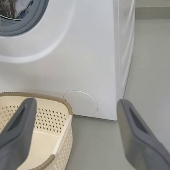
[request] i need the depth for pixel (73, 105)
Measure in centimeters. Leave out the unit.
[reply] 59.7
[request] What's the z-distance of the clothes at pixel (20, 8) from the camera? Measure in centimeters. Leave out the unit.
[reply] 58.6
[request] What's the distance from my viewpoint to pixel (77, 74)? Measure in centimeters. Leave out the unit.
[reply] 51.0
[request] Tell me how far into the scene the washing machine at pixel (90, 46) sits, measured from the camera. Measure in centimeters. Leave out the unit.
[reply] 44.4
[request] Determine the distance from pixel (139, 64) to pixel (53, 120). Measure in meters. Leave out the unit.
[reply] 0.428
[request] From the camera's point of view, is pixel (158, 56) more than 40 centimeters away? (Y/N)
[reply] Y
